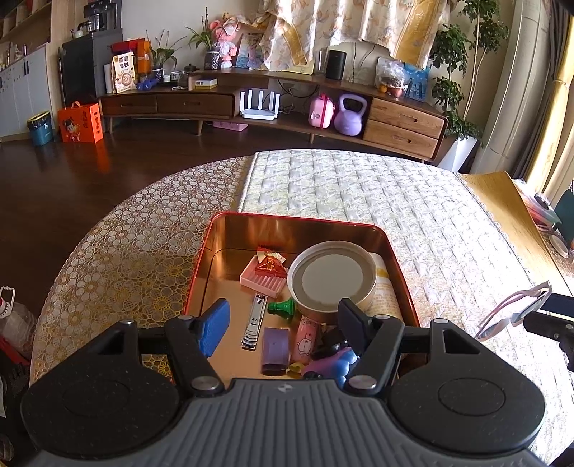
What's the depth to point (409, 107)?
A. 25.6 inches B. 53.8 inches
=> B
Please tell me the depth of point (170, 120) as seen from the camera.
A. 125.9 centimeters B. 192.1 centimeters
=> B
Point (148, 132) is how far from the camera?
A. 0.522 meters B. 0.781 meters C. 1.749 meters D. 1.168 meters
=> C
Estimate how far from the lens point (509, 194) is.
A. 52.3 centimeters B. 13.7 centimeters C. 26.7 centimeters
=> A
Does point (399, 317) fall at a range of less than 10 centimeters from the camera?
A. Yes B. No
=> B
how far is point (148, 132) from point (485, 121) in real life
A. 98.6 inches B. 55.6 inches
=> A
